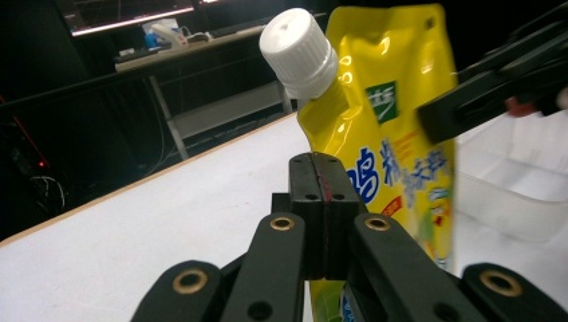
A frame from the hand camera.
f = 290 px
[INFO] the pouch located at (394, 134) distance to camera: 0.158 m
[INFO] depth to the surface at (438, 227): 0.179 m
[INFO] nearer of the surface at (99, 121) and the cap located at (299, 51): the cap located at (299, 51)
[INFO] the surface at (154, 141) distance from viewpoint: 1.706 m
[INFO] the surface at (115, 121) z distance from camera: 1.552 m
